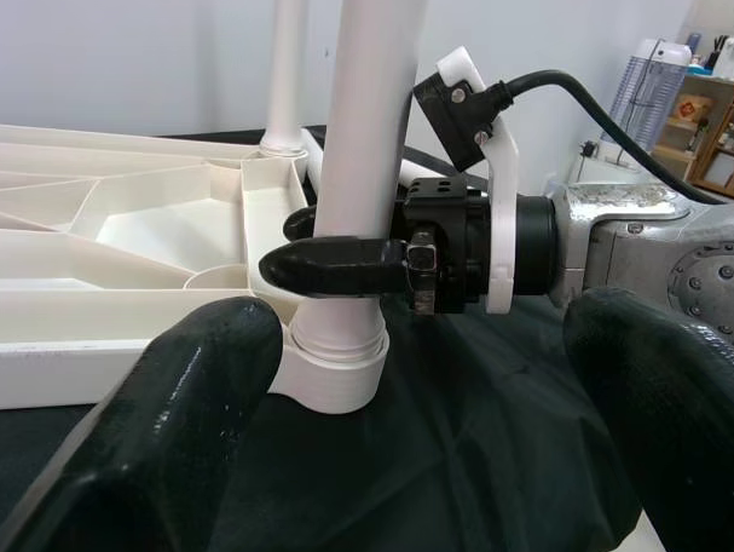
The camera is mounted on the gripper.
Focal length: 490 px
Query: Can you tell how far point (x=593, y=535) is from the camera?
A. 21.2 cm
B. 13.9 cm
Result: A.
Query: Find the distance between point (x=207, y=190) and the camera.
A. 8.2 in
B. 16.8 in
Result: B.
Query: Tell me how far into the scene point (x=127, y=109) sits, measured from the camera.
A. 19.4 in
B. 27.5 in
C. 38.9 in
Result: A.
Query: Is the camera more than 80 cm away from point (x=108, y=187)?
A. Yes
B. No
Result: B.
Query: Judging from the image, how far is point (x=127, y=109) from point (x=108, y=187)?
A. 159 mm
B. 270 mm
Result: A.
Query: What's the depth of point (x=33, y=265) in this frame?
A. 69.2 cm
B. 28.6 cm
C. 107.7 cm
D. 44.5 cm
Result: B.
